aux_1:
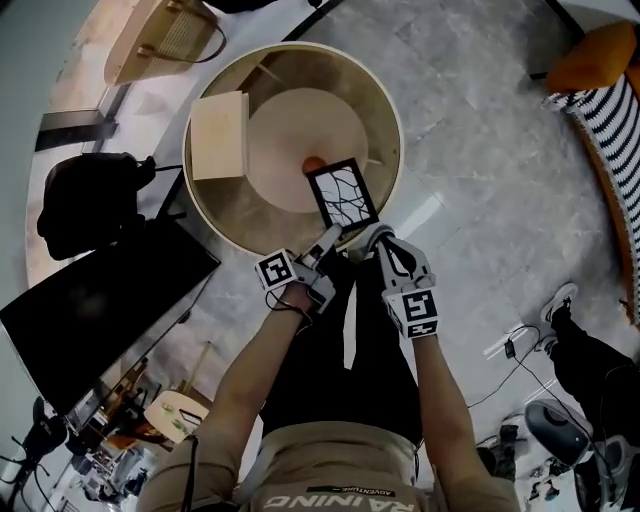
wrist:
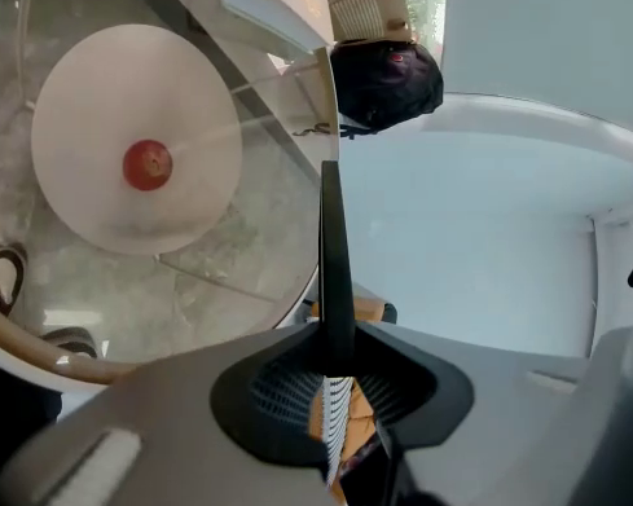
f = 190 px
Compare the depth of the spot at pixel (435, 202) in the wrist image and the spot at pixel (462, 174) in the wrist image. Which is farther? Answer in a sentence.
I think the spot at pixel (435, 202) in the wrist image.
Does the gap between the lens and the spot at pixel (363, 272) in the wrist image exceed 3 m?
No
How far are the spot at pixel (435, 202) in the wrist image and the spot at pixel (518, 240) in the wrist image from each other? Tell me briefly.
0.85 m
